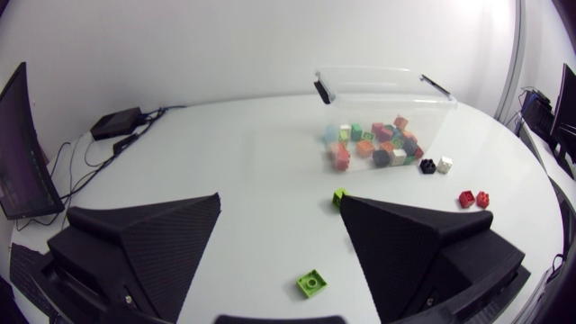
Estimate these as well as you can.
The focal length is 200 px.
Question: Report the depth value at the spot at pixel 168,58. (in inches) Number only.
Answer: 23.8

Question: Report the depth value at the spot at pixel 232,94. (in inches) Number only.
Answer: 28.2

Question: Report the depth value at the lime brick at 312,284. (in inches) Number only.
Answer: 9.2

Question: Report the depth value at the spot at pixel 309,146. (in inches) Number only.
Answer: 19.3

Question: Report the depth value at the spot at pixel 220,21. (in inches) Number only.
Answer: 21.5

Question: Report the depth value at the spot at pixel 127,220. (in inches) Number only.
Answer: 1.8

